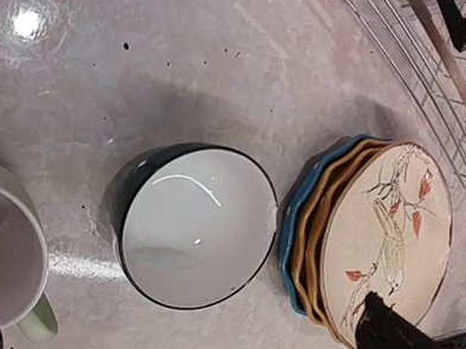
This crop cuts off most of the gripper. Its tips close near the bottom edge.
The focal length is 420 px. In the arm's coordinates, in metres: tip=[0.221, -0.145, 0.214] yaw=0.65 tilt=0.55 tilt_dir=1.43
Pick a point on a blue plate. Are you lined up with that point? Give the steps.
Blue plate: at (304, 190)
Spot straight below the gripper: (58, 179)
Error right in the image ≈ 0.198 m
Error up in the image ≈ -0.025 m
Image right, in the arm's axes = (cos(yaw), sin(yaw)) = (cos(0.65), sin(0.65)) = (0.796, 0.605)
Image up, in the arm's axes = (-sin(yaw), cos(yaw)) = (-0.605, 0.796)
Move = error right · image right + error up · image up = 0.198 · (0.796, 0.605) + (-0.025) · (-0.605, 0.796) = (0.173, 0.100) m
Target = tip + move = (0.221, -0.145) + (0.173, 0.100) = (0.394, -0.045) m
Length of the move = √(0.173² + 0.100²) = 0.200 m
Lined up (within 0.02 m)? 0.200 ≥ 0.02, so no
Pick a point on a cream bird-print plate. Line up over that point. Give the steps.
Cream bird-print plate: at (391, 221)
Spot straight below the gripper: (58, 179)
Error right in the image ≈ 0.286 m
Error up in the image ≈ -0.062 m
Image right, in the arm's axes = (cos(yaw), sin(yaw)) = (cos(0.65), sin(0.65)) = (0.796, 0.605)
Image up, in the arm's axes = (-sin(yaw), cos(yaw)) = (-0.605, 0.796)
Move = error right · image right + error up · image up = 0.286 · (0.796, 0.605) + (-0.062) · (-0.605, 0.796) = (0.265, 0.124) m
Target = tip + move = (0.221, -0.145) + (0.265, 0.124) = (0.486, -0.021) m
Length of the move = √(0.265² + 0.124²) = 0.293 m
Lined up before moving (within 0.02 m)? 0.293 ≥ 0.02, so no
